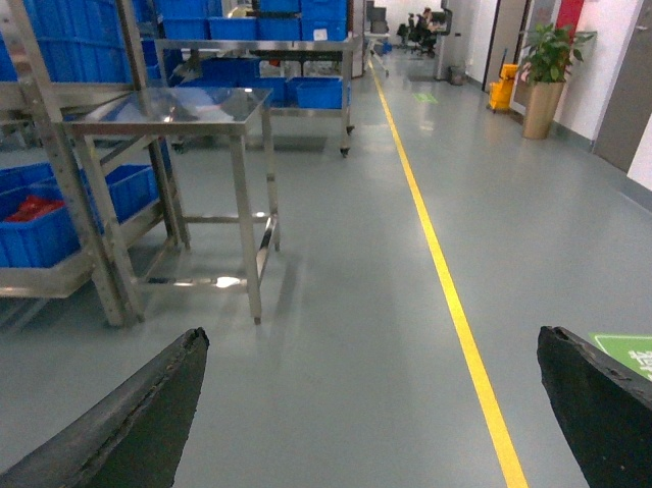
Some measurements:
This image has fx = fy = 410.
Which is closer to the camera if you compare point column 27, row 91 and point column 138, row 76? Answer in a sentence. When point column 27, row 91 and point column 138, row 76 are compared by distance to the camera, the closer is point column 27, row 91.
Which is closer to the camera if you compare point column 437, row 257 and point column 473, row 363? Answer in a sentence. When point column 437, row 257 and point column 473, row 363 are compared by distance to the camera, the closer is point column 473, row 363.
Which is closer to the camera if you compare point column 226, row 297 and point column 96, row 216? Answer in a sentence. When point column 226, row 297 and point column 96, row 216 are compared by distance to the camera, the closer is point column 96, row 216.
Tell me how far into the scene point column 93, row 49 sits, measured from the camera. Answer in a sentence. From the viewpoint of this photo, point column 93, row 49 is 154 cm away.
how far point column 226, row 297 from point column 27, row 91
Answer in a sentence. The vector from point column 226, row 297 to point column 27, row 91 has a length of 98 cm.
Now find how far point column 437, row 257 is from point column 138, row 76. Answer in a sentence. A string stretched from point column 138, row 76 to point column 437, row 257 would measure 158 cm.
